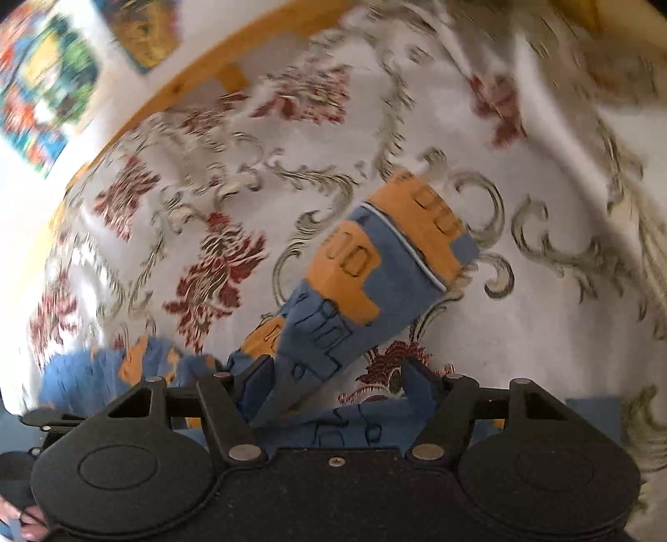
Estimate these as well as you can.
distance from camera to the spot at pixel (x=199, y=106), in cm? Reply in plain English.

Measured from the camera, the spot at pixel (x=199, y=106) is 53.7 centimetres away.

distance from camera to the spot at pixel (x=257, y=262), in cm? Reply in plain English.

Measured from the camera, the spot at pixel (x=257, y=262) is 29.5 centimetres away.

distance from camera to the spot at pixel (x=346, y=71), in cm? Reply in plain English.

Measured from the camera, the spot at pixel (x=346, y=71) is 29.4 centimetres away.

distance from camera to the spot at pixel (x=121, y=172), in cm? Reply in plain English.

Measured from the camera, the spot at pixel (x=121, y=172) is 46.4 centimetres away.

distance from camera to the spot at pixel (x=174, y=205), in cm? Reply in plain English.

Measured from the camera, the spot at pixel (x=174, y=205) is 39.2 centimetres away.

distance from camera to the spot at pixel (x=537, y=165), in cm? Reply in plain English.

Measured from the camera, the spot at pixel (x=537, y=165) is 15.8 centimetres away.

